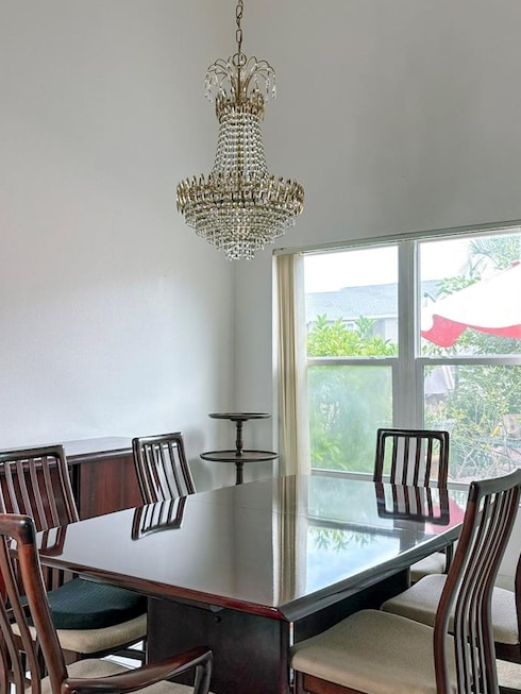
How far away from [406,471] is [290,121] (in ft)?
9.49

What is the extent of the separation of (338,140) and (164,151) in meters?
1.26

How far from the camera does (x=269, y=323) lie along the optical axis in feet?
17.5

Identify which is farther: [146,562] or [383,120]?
[383,120]

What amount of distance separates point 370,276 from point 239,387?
4.53 ft

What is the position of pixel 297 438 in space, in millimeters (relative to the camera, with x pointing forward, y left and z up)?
(5206, -275, -686)

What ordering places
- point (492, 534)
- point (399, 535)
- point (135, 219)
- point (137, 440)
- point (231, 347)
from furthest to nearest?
point (231, 347) > point (135, 219) > point (137, 440) > point (399, 535) > point (492, 534)

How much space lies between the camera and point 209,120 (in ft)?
17.4

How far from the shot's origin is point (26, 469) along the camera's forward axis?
2.81 meters

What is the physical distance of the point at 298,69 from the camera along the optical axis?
16.9ft

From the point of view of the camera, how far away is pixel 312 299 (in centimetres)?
527

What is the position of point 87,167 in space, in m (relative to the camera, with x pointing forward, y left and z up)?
(4.23, 1.07, 1.11)

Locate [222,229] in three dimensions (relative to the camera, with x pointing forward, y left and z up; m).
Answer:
(2.93, 0.16, 0.50)

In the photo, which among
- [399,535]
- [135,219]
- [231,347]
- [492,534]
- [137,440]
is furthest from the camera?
[231,347]

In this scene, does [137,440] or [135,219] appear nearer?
[137,440]

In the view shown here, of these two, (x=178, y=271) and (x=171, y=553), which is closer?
(x=171, y=553)

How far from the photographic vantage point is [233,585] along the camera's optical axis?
1.80 metres

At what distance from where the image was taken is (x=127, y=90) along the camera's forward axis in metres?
4.53

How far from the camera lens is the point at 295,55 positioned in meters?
5.18

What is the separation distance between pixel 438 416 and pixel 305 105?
8.11ft

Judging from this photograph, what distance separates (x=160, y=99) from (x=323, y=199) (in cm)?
136

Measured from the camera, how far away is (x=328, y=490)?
3.27 meters

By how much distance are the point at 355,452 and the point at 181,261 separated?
187 cm
